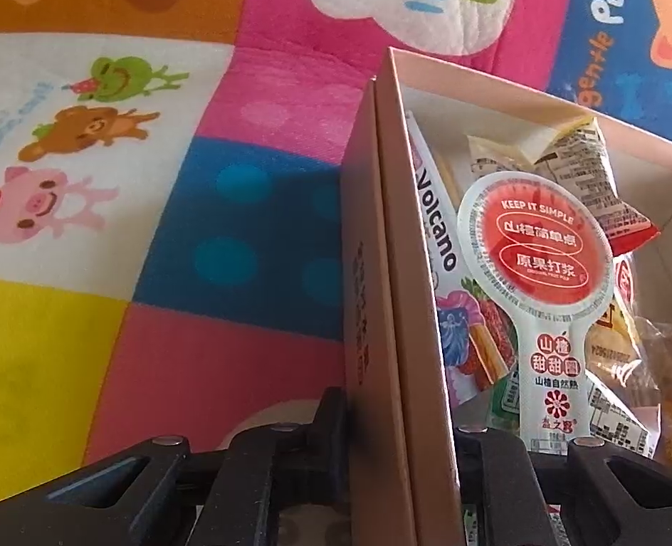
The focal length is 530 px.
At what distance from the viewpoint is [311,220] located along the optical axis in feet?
0.720

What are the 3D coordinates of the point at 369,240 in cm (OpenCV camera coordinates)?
(1.0, -0.9, 15.4)

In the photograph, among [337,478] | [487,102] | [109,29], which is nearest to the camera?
[337,478]

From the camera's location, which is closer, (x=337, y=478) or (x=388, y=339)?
(x=337, y=478)

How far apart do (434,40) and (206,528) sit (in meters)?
0.304

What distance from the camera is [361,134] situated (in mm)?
194

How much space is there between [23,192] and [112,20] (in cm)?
13.3

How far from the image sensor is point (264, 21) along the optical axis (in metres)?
0.292

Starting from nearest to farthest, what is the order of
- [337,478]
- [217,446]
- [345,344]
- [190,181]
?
[337,478]
[217,446]
[345,344]
[190,181]

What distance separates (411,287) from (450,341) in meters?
0.037

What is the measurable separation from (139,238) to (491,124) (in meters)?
0.146

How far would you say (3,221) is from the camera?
0.635 feet

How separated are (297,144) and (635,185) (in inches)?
6.42

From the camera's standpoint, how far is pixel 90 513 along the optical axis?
6.6 centimetres

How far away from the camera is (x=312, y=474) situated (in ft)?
0.302

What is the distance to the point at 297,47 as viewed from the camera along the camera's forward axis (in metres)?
0.300

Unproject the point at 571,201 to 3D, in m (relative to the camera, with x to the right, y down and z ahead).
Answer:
(0.085, -0.026, 0.180)

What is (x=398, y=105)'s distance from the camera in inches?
6.31

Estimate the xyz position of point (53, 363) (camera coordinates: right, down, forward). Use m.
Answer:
(-0.093, 0.029, 0.156)

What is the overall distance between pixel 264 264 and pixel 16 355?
0.097 m

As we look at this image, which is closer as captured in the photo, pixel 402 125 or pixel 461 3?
pixel 402 125

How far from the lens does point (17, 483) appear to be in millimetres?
128

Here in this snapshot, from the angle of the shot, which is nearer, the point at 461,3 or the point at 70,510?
the point at 70,510
